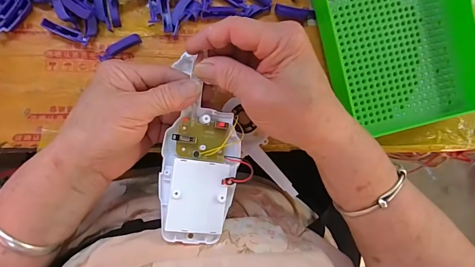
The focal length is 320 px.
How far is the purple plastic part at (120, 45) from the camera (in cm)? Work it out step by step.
Opposite edges: (99, 58), (140, 36)
True size ≈ 4.4 cm
Size in the image = √((140 − 99)² + (58 − 36)²) = 47 px
Distance = focal length × true size / size in the image = 320 × 4.4 / 47 = 30.0 cm
